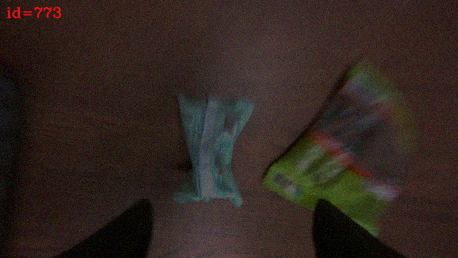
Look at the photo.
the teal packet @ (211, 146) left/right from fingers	2 cm to the left.
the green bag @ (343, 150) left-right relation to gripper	Right.
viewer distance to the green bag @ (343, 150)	27 cm.
